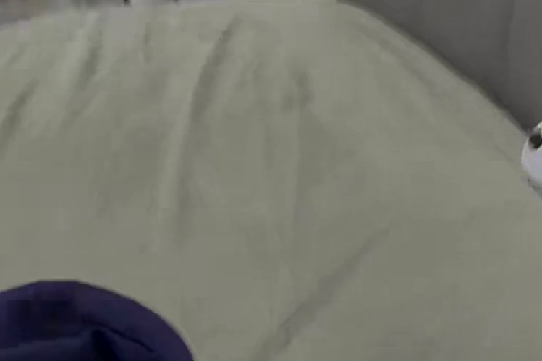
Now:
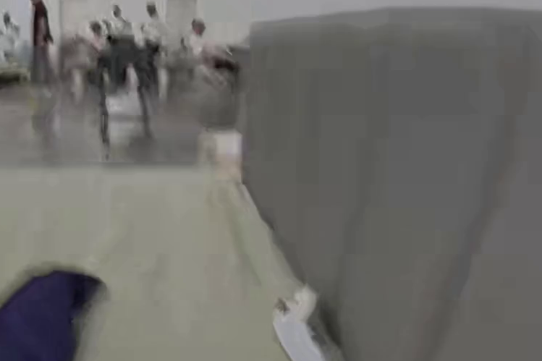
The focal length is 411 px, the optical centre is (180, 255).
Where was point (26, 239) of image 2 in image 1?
[59, 79]
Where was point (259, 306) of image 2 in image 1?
[481, 136]
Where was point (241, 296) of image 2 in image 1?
[446, 121]
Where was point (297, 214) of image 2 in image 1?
[479, 9]
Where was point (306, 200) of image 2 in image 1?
out of view
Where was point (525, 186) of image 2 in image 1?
out of view
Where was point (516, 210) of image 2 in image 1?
out of view
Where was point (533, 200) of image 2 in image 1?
out of view
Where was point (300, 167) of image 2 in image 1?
out of view
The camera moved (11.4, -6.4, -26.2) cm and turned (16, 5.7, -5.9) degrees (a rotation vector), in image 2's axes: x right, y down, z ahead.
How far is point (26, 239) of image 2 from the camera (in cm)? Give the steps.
Same point in image 1: (59, 79)
Lens distortion: too large to triangulate
Depth by eye ≈ 71.8 cm
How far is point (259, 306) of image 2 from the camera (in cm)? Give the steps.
Same point in image 1: (481, 136)
Lens distortion: too large to triangulate
Depth by eye ≈ 57.4 cm
